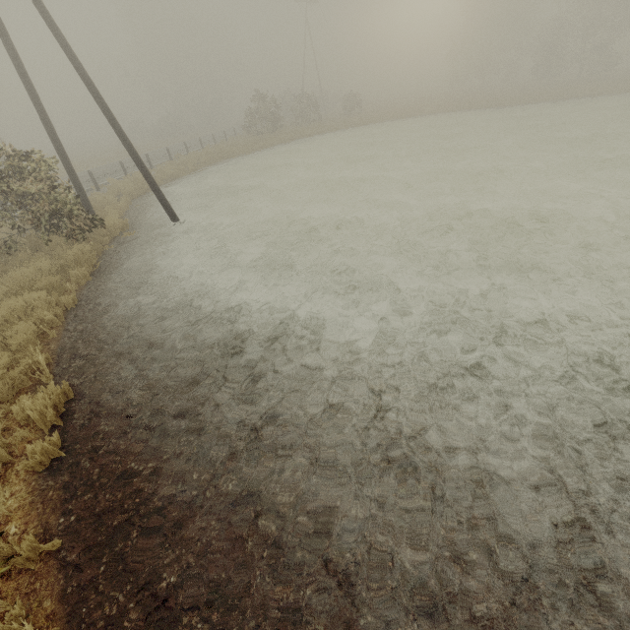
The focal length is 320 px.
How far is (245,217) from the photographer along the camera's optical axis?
11273 mm

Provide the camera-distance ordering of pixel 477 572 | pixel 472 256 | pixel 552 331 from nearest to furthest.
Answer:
pixel 477 572
pixel 552 331
pixel 472 256

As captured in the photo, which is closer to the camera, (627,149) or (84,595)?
(84,595)

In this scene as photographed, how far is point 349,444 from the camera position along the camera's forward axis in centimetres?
353

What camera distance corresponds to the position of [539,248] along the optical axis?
702cm

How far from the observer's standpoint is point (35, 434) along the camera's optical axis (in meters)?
4.11

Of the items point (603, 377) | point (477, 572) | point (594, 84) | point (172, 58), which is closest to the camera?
point (477, 572)

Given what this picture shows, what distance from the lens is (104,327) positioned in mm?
6125

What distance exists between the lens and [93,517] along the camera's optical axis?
10.4 ft

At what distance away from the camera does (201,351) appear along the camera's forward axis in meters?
5.19

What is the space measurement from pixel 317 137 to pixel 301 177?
14840 mm

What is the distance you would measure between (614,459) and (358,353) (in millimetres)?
2949

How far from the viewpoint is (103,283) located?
782 centimetres

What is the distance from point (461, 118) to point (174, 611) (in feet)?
109

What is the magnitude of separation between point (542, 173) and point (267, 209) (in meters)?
10.3

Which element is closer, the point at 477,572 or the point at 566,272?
the point at 477,572

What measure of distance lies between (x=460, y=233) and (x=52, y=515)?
908 centimetres

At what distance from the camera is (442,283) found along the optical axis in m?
6.19

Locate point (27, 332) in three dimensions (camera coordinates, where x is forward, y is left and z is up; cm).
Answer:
(529, 484, -29)

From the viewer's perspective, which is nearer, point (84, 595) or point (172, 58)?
point (84, 595)

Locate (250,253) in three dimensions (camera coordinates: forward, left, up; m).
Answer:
(8.48, 1.74, 1.66)

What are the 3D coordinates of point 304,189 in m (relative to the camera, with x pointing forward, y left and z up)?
(13.69, 0.45, 5.45)
